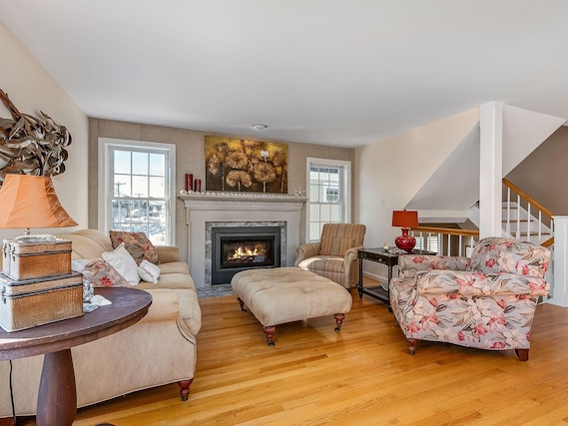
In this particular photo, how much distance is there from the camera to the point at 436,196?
451 centimetres

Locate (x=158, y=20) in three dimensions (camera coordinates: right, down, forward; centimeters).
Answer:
(-78, -120, 197)

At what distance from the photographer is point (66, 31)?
2.11 meters

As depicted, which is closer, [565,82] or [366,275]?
[565,82]

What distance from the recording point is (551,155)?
5033mm

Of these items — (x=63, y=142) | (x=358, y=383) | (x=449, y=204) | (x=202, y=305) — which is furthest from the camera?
(x=449, y=204)

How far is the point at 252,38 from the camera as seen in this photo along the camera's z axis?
7.07ft

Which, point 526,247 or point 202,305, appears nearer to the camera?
point 526,247

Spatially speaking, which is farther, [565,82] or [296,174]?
[296,174]

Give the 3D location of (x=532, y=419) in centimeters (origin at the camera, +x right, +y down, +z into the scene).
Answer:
(134, 111, 163)

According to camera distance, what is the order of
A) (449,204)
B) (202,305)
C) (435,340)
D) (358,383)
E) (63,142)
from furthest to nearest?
(449,204), (202,305), (63,142), (435,340), (358,383)

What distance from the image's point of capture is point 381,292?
374cm

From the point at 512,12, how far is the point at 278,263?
4.08 metres

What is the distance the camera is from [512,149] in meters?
3.84

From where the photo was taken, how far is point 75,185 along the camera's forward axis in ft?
11.3

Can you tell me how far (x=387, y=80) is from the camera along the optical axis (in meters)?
2.77

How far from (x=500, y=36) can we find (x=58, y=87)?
3.69 meters

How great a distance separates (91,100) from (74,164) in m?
0.71

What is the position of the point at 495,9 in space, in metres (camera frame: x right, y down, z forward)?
(1.25, -1.20, 1.79)

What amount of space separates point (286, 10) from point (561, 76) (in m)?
2.51

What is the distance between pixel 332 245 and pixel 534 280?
2849mm

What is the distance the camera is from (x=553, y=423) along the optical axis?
160cm

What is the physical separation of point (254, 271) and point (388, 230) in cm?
245
